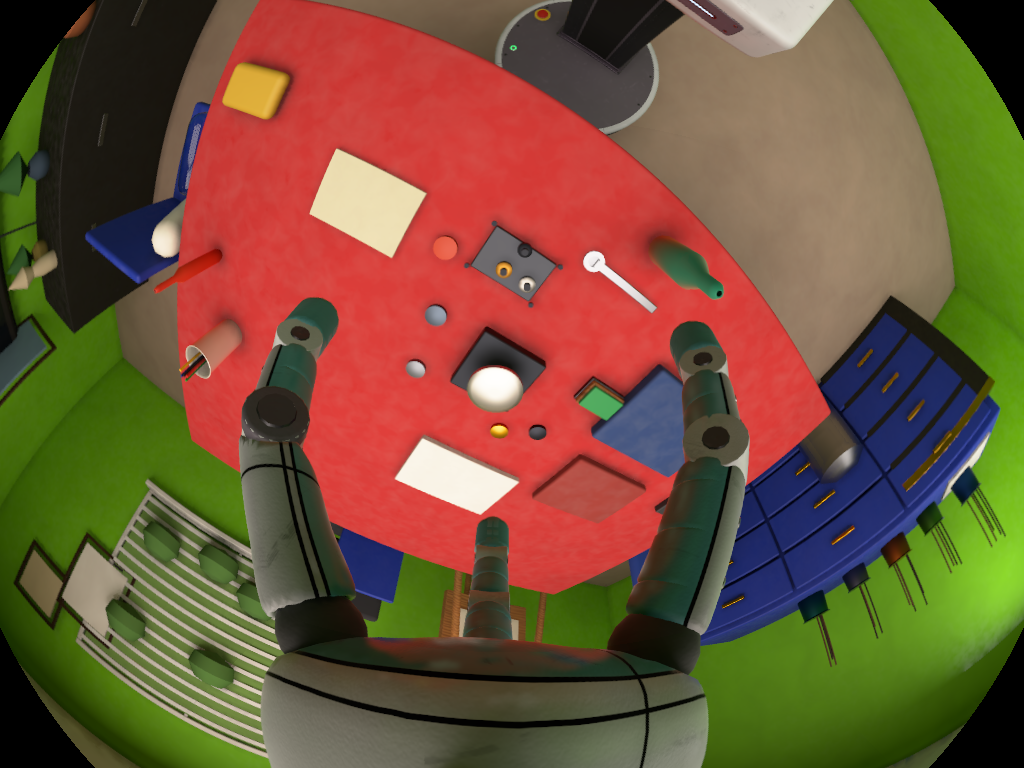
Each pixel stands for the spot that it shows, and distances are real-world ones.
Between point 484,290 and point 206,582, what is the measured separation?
98.62 inches

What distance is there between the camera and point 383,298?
0.64 m

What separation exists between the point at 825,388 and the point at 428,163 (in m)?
2.42

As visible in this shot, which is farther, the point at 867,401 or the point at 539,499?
the point at 867,401

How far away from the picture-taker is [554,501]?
3.189 ft

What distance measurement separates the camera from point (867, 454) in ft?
3.67

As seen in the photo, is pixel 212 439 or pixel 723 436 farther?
pixel 212 439

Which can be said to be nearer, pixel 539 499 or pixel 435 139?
pixel 435 139

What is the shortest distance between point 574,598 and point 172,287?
4.33m

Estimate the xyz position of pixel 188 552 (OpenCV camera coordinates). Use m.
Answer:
(-2.154, 1.122, 1.339)

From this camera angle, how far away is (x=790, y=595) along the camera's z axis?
1179mm

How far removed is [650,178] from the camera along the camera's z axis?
48.6cm

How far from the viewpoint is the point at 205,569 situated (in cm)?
129.7

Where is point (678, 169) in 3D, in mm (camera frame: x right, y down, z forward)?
(658, -848, 1054)

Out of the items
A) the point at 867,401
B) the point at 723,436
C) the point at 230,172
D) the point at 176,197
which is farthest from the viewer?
the point at 867,401

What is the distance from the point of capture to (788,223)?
1103mm

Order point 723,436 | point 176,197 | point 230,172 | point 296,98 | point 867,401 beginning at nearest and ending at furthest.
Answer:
point 723,436, point 296,98, point 230,172, point 176,197, point 867,401

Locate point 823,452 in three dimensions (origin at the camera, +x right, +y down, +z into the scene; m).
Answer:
(1.733, 0.381, 1.315)

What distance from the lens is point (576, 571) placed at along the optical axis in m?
1.36

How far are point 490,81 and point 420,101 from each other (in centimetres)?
12.0

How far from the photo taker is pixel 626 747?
0.02 metres

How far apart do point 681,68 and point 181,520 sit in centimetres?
368.1

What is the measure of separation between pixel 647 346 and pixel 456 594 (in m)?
1.53
